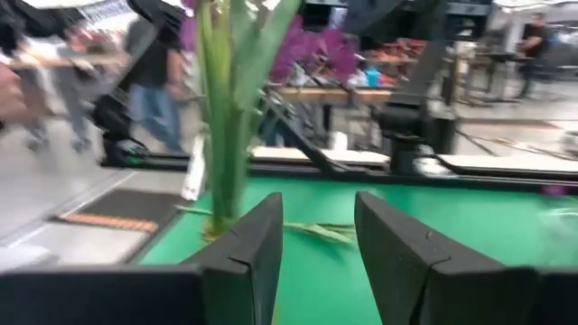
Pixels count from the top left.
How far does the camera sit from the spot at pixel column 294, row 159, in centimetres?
About 61.0 cm.
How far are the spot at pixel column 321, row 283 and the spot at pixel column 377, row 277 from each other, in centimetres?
About 27.7 cm.
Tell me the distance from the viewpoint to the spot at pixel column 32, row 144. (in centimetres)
About 328.1 cm.
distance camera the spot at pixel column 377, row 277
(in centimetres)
About 8.7 cm.
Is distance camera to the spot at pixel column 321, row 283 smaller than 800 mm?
Yes.
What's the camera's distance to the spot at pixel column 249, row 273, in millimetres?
About 57 mm.
